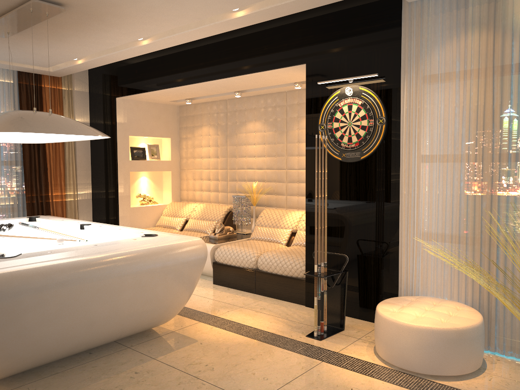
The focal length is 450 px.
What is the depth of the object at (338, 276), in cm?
372.7
